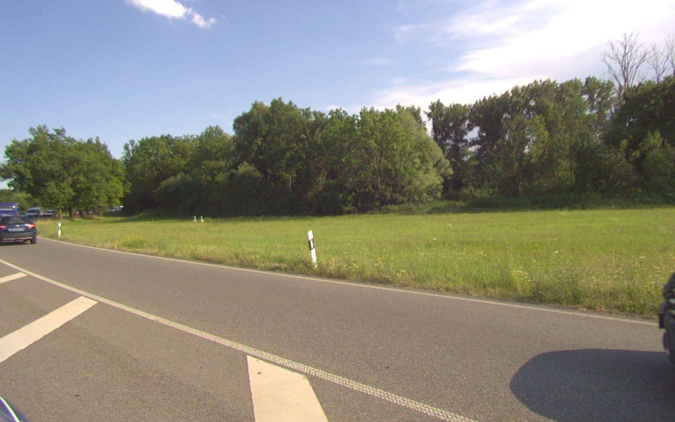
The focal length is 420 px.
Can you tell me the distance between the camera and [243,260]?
12073 millimetres

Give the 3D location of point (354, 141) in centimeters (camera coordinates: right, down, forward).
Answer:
(194, -783, 4889)

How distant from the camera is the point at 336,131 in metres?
52.3

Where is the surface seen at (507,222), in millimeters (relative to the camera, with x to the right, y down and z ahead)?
(11664, 745, 28488)

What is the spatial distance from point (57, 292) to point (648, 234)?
17190 millimetres

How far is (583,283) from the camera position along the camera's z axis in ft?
21.4

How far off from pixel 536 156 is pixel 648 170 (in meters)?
9.85

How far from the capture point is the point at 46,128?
2824 inches

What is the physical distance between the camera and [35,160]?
6699 centimetres

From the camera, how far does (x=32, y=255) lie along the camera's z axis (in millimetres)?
16965

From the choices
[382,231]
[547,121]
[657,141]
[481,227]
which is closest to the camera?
[481,227]

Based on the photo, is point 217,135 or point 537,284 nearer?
point 537,284

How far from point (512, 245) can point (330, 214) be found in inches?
1700

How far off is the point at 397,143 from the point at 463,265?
39911mm

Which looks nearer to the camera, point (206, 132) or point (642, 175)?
point (642, 175)

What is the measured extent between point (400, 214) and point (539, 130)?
56.0 ft

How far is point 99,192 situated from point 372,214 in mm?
51662

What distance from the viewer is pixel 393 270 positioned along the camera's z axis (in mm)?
8760

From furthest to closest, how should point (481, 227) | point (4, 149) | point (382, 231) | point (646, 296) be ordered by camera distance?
point (4, 149) > point (382, 231) > point (481, 227) > point (646, 296)

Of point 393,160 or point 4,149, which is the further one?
point 4,149

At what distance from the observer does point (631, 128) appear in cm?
4017

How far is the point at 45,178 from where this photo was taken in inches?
2716

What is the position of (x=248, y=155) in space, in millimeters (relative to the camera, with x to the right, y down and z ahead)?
(-15840, -9637, 75764)
